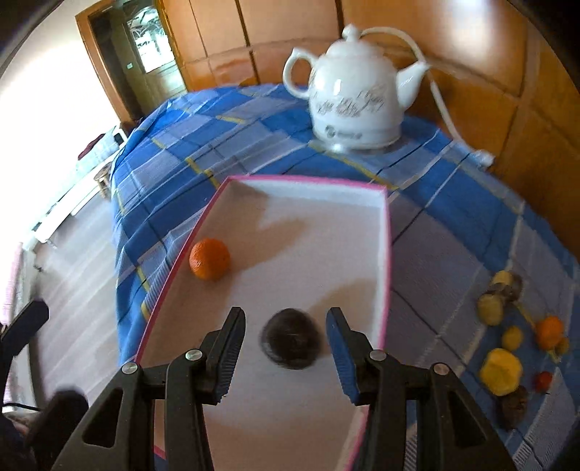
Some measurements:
- Is it the case that the white ceramic kettle at pixel (357, 98) is closer to the camera than the surface at (459, 302)? True or false?
- False
- What's the camera depth reading for the pink-rimmed white tray at pixel (386, 232)?
- Approx. 18.2 cm
- For the orange at pixel (209, 259) and the dark round fruit at pixel (291, 339), how much farther from the camera is the first?
- Approx. 4.4 cm
- distance camera the surface at (214, 247)
- Approx. 19.5 cm
